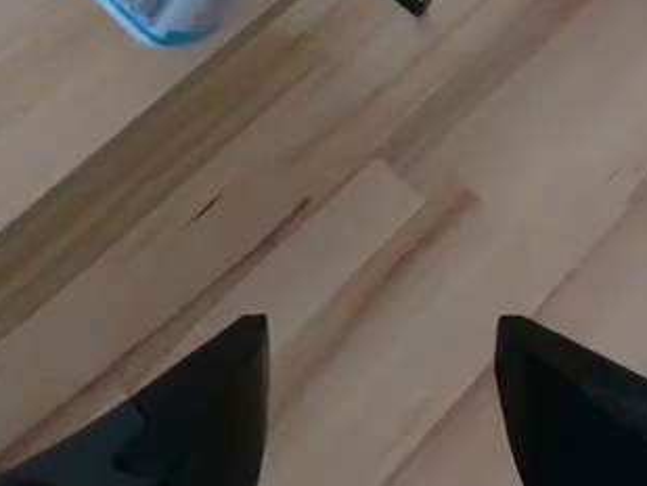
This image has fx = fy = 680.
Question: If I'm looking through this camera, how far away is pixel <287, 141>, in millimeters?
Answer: 424 millimeters

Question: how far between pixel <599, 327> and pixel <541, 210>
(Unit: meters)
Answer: 0.079 meters

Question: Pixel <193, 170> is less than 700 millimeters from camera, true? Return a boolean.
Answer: true

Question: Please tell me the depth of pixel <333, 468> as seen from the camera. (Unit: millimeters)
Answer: 376 millimeters

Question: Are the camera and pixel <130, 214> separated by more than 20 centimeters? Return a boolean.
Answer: true

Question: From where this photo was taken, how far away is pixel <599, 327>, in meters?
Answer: 0.405 meters

